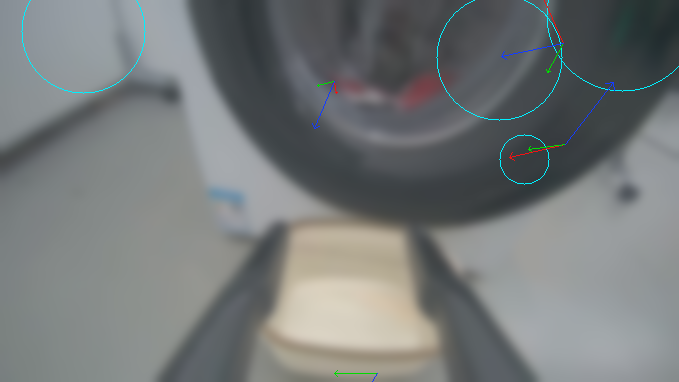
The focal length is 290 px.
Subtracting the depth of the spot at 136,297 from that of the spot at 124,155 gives 33.6 centimeters.
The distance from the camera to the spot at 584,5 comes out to 26.6 centimeters.
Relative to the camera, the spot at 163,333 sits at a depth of 46.0 centimeters.
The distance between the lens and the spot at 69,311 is 47.4 centimeters.
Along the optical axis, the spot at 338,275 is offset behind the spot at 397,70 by 12.1 centimeters.
